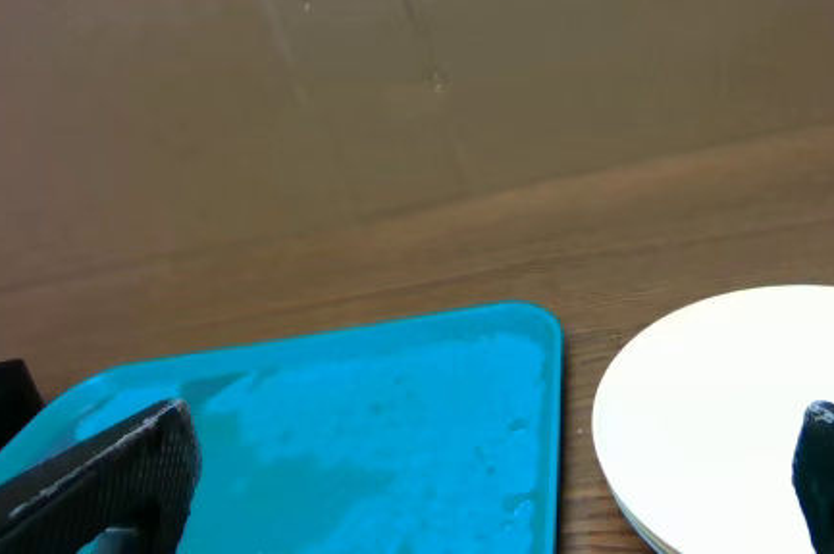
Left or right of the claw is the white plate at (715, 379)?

Right.

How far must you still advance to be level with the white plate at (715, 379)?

18.7 centimetres.

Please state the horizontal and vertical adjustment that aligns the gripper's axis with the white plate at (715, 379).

11.5 centimetres right, then 14.7 centimetres down.

